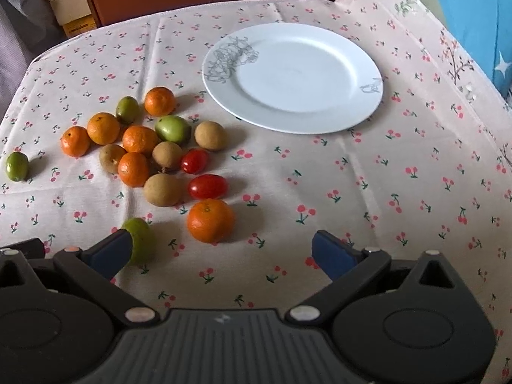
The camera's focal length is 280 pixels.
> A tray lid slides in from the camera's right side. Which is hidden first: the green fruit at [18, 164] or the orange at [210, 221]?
the orange
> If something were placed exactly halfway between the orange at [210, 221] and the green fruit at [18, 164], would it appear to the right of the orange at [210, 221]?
no
